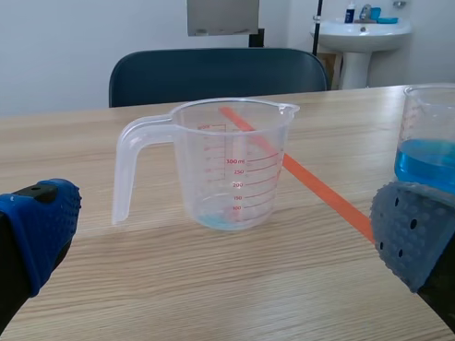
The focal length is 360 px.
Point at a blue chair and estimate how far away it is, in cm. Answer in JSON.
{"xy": [216, 72], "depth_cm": 72.5}
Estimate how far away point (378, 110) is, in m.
0.595
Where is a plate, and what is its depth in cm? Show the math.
Pixel: (222, 1)
Edges: (186, 5), (258, 5)
Apparent size = 258 - 186 = 72 px
Actual size ≈ 22.7 cm
Distance = focal length × actual size / apparent size = 360 × 22.7 / 72 = 113.5 cm
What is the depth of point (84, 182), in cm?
37.4
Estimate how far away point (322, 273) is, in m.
0.246
